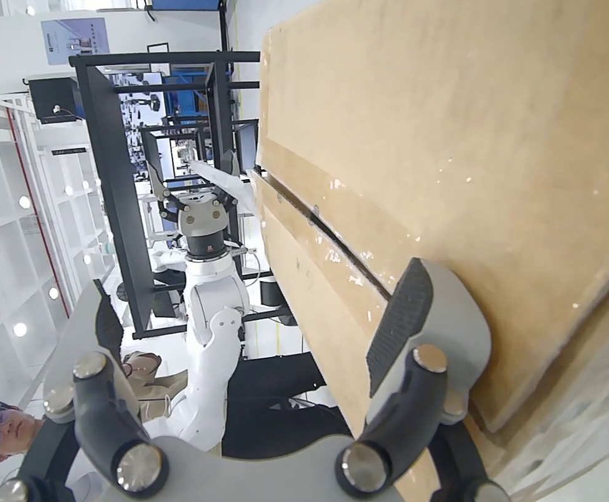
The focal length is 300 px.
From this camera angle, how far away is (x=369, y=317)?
15.0cm

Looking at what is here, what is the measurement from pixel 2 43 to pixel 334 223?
410.1 centimetres

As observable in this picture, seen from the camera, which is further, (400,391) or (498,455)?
(498,455)

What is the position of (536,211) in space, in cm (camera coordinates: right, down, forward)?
(6.1, -1.0, 8.4)

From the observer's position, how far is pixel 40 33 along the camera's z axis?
7.870 feet

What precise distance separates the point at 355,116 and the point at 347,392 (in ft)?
0.507

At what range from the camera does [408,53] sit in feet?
0.345

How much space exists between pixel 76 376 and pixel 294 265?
21.0 cm

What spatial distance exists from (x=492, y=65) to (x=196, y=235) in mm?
397

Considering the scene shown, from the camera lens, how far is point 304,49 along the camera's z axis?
170 mm

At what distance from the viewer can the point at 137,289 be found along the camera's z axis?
82.6 cm

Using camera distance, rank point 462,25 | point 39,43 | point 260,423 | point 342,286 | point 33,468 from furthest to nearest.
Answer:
point 39,43
point 260,423
point 342,286
point 462,25
point 33,468

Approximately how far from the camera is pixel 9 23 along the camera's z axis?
2.262m

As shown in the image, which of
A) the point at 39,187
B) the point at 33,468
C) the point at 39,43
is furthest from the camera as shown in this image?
the point at 39,187

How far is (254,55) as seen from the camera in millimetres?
757

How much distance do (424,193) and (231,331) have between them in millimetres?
417

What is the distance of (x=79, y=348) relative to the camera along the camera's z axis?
0.245 feet

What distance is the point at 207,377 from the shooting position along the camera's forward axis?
1.560ft

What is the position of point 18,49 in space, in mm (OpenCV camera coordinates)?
(-2749, -1956, 2368)

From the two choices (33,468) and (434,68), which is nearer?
(33,468)

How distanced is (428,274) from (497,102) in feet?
0.178

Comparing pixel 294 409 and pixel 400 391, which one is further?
pixel 294 409

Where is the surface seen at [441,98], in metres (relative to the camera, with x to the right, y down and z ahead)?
(0.045, -0.050, 0.101)
